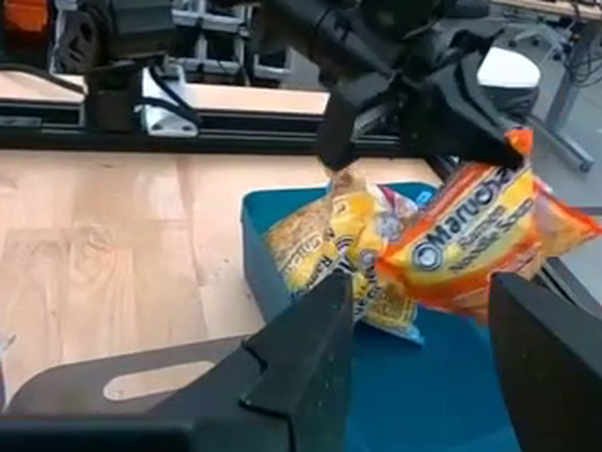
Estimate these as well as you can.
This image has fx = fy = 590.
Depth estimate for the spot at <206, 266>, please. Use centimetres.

The camera is separated from the spot at <206, 266> by 49.2 centimetres.

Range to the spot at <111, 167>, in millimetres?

The estimated depth of the spot at <111, 167> from the camera is 590 millimetres.

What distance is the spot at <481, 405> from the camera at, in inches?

From where the picture was taken, the spot at <481, 405> is about 16.0 inches away.

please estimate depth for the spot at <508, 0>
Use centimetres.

Looking through the camera, the spot at <508, 0> is about 231.4 centimetres away.

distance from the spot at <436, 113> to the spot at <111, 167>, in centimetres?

Straight-line distance, the spot at <436, 113> to the spot at <111, 167>: 35.7 centimetres.

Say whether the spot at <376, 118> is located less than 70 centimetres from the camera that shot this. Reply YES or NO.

YES

